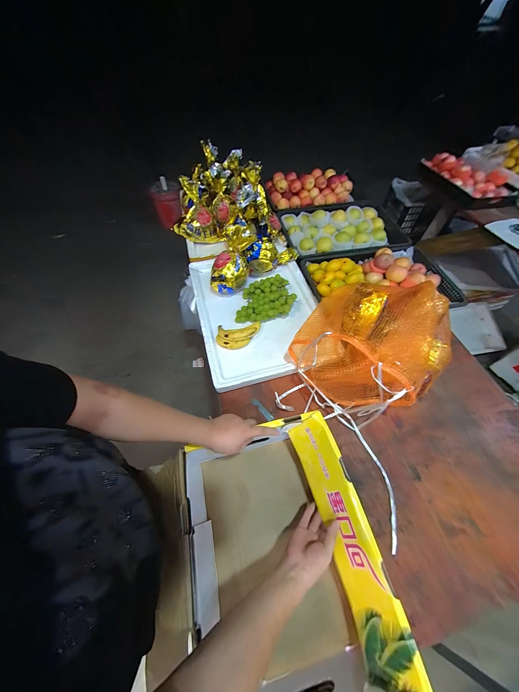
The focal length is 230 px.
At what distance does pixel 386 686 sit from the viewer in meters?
0.36

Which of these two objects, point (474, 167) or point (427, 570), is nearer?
point (427, 570)

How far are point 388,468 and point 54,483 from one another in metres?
0.72

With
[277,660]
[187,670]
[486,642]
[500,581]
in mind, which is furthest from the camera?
[486,642]

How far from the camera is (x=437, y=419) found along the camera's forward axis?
28.46 inches

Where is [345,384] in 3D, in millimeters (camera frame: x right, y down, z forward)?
(226, 100, 619)

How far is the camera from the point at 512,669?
0.71 m

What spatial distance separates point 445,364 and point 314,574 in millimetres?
641

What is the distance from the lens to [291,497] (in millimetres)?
592

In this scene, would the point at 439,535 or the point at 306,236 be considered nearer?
the point at 439,535

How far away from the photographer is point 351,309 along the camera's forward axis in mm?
703

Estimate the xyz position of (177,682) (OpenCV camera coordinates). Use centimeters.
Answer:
(-9.3, 38.2, 26.6)

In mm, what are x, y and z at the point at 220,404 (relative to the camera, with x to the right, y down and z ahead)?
(-124, 185, 738)

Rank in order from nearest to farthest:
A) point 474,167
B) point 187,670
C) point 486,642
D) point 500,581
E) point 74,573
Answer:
point 74,573 → point 187,670 → point 500,581 → point 486,642 → point 474,167

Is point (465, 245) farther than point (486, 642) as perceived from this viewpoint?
Yes

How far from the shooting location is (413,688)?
34.3 centimetres

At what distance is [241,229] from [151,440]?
0.71m

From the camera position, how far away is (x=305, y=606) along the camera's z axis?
1.642ft

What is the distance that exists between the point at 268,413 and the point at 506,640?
1.10 metres

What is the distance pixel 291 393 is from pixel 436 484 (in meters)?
0.44

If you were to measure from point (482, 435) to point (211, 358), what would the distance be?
85.1 centimetres

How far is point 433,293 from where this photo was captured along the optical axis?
2.091ft

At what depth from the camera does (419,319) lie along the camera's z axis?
1.941 feet
